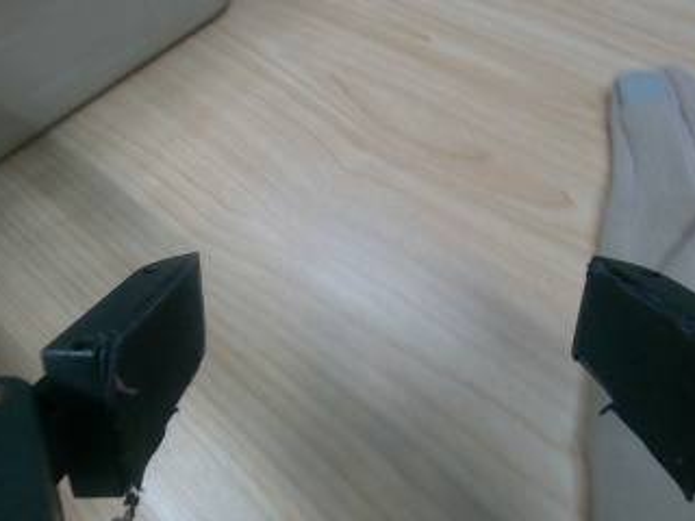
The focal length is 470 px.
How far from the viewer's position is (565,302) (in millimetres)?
184

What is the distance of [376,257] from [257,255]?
2.01 inches

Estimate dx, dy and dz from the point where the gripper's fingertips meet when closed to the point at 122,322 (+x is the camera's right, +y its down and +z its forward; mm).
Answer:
(-40, 3, -45)

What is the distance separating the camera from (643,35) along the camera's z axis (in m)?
0.264

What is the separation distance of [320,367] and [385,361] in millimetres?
24

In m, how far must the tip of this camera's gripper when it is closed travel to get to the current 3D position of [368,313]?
0.075

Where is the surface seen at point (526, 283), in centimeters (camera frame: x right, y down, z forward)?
(7.1, 0.9, 18.9)

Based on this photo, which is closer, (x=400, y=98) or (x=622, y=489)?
(x=622, y=489)

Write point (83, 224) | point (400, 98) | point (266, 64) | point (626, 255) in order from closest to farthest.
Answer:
point (626, 255)
point (83, 224)
point (400, 98)
point (266, 64)

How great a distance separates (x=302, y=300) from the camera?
19.0 cm

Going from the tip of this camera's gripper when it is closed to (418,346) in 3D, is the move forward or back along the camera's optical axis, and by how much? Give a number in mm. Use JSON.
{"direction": "forward", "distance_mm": 66}

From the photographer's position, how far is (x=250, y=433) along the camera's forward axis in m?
0.165

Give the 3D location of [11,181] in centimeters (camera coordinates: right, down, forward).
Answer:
(-16.7, -4.0, 23.1)

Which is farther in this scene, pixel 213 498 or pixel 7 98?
pixel 7 98

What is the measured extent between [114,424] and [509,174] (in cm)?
19.7

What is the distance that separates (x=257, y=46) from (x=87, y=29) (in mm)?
89

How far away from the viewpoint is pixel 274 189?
0.220 meters

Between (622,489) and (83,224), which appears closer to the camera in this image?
(622,489)

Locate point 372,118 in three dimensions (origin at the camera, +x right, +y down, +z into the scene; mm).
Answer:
(13, -72, 240)

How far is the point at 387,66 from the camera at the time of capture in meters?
0.261

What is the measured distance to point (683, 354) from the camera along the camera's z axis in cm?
7.0

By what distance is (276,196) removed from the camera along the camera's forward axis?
0.715 feet

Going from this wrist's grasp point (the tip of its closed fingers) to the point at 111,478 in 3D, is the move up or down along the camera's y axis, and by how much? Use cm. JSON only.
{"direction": "down", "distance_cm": 2.5}

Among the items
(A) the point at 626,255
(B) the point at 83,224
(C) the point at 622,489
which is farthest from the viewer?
(B) the point at 83,224

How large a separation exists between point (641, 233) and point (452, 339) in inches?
3.47

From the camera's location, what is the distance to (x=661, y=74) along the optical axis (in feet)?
0.742
